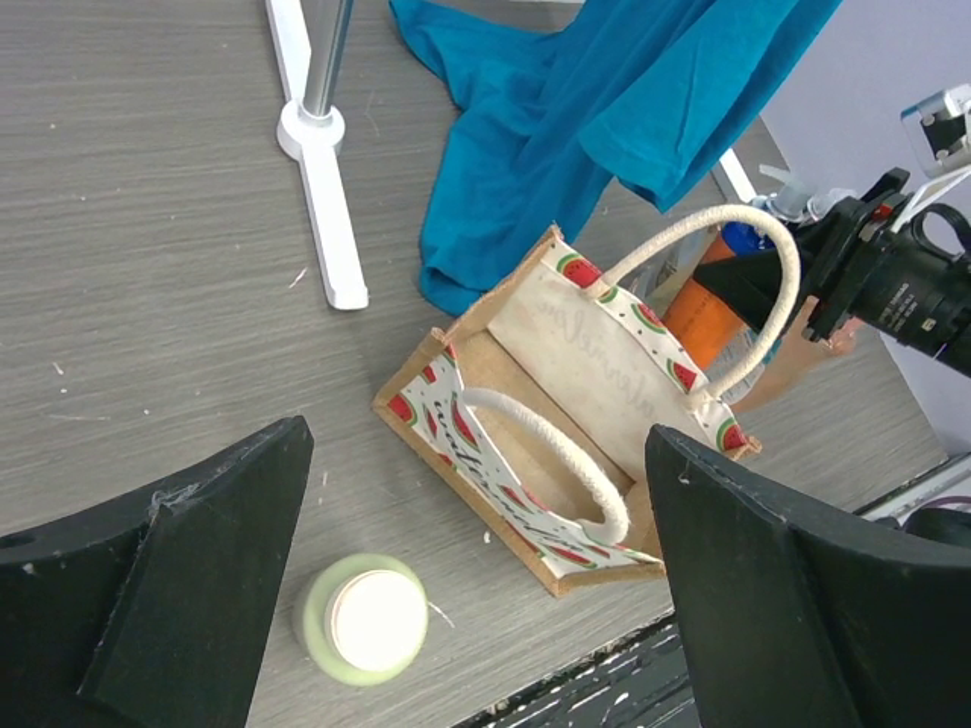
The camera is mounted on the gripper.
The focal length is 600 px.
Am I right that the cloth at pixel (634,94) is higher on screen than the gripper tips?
Yes.
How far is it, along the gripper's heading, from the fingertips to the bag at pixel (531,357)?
10.2 inches.
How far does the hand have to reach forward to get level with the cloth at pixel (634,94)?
10.2 inches.
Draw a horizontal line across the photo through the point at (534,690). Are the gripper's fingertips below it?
No.
